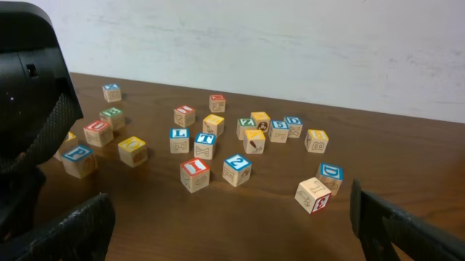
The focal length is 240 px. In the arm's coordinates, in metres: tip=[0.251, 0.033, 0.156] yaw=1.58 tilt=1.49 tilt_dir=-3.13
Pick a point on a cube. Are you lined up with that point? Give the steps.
Cube: at (314, 193)
Spot straight below the gripper: below the image
Error right in the image ~ 0.112 m
Error up in the image ~ 0.156 m
Image right, in the arm's axes = (cos(yaw), sin(yaw)) = (cos(1.58), sin(1.58)) = (-0.009, 1.000)
Image up, in the arm's axes = (-sin(yaw), cos(yaw)) = (-1.000, -0.009)
Move = error right * image right + error up * image up = 0.112 * (-0.009, 1.000) + 0.156 * (-1.000, -0.009) = (-0.157, 0.111) m
Goal = tip + move = (0.251, 0.033) + (-0.157, 0.111) = (0.094, 0.144) m
Length of the move = sqrt((-0.157)**2 + 0.111**2) = 0.192 m
Lined up (within 0.02 m)? 0.192 >= 0.02, so no
